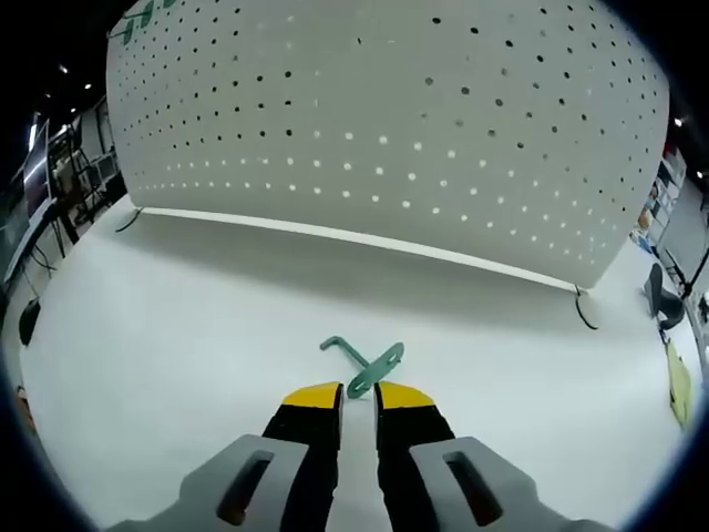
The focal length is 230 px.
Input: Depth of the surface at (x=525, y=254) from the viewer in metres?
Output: 0.19m.
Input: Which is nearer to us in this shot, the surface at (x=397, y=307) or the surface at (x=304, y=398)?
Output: The surface at (x=304, y=398).
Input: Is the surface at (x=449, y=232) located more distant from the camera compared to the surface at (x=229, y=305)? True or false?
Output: True.
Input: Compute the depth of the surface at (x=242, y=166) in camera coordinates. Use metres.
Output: 0.19m.
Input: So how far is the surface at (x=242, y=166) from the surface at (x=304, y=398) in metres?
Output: 0.21m.
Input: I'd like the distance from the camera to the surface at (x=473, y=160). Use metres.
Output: 0.15m.
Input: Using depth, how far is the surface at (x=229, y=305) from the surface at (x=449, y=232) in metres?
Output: 0.20m.
